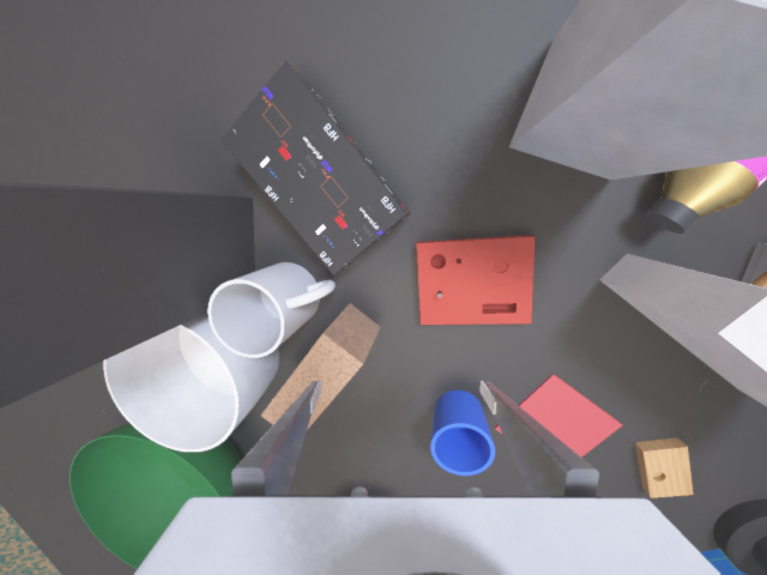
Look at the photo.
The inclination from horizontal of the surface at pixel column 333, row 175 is 0°.
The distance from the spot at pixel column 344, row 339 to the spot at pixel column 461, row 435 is 190mm.
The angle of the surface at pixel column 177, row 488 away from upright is 47°.
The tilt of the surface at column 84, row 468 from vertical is 9°.
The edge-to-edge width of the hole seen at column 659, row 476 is 12mm.
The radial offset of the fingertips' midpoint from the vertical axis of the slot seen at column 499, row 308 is 81mm.
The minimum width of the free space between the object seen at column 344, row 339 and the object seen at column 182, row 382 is 21mm.
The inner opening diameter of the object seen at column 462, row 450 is 53mm.
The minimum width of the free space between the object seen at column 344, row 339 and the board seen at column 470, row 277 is 47mm.
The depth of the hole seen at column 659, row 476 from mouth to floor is 6mm.
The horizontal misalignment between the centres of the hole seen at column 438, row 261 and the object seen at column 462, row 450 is 181mm.
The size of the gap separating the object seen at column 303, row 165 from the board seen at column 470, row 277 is 26mm.
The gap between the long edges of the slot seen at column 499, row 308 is 10mm.
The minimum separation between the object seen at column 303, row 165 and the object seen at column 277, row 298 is 8mm.
